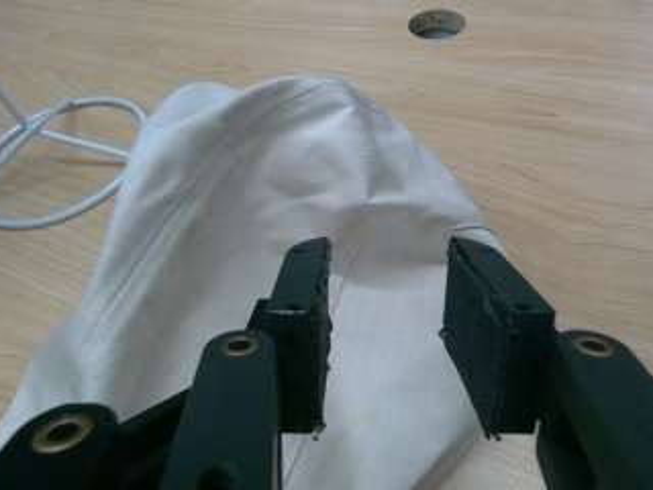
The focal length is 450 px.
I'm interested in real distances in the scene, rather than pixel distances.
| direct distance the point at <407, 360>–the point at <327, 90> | 11.7 centimeters. |
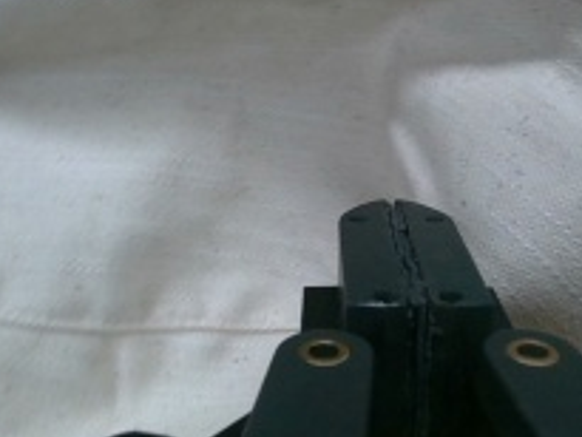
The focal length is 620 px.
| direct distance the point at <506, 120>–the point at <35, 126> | 10.7 centimeters. |
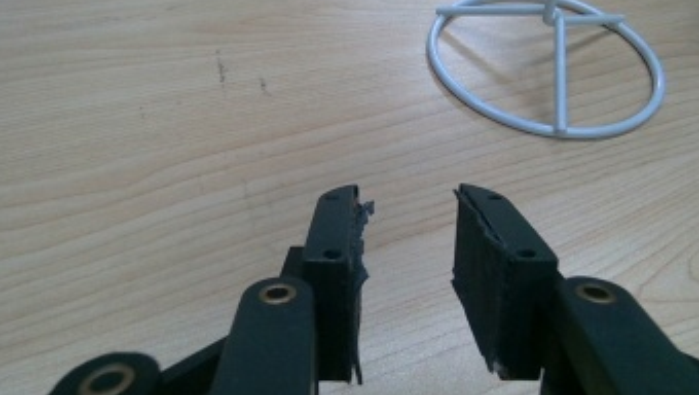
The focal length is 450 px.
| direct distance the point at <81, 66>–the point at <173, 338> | 17.8 centimeters. |
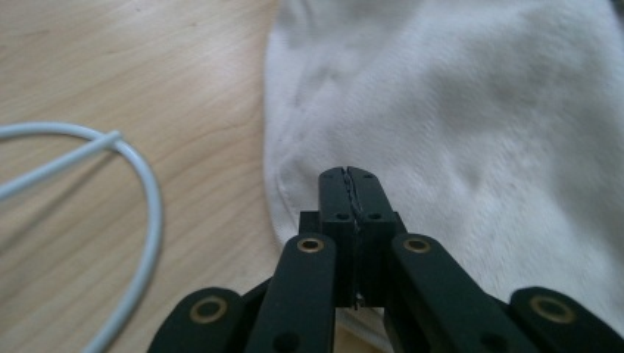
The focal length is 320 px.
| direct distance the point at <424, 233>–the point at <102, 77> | 19.8 centimeters. |
